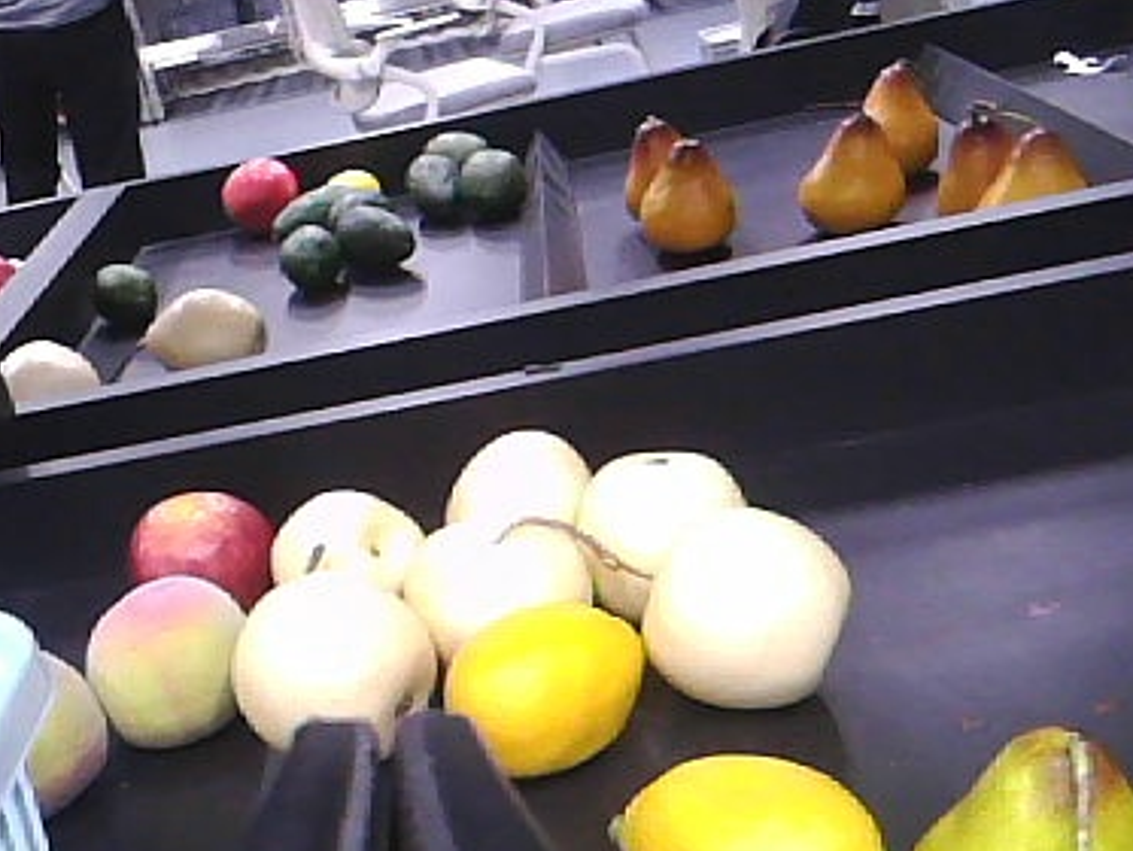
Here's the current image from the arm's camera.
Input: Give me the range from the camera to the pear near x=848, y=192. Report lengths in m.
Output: 1.135 metres.
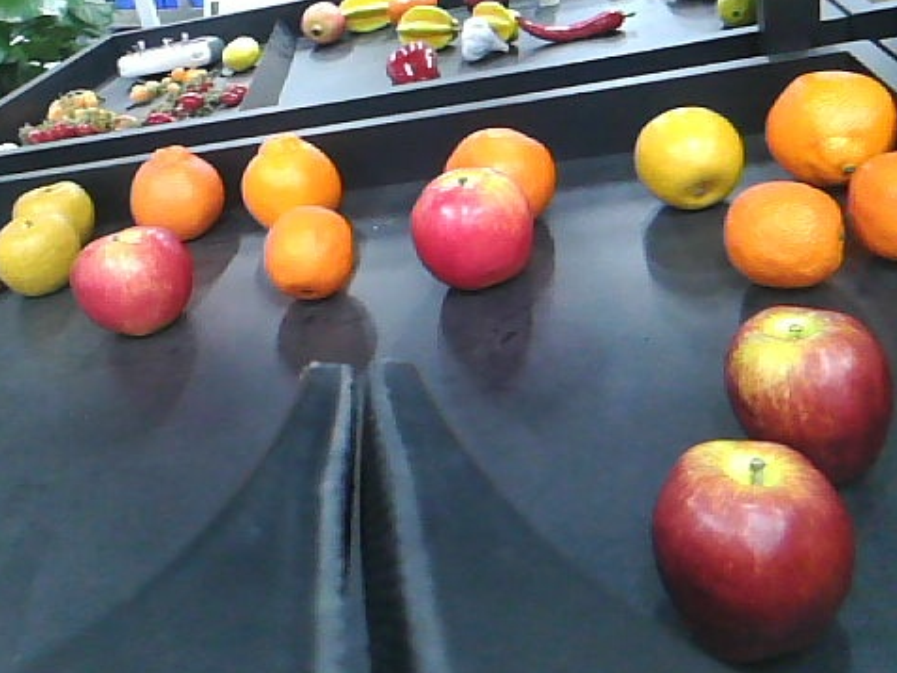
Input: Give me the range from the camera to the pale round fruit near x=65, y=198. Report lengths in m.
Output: 0.977 metres.
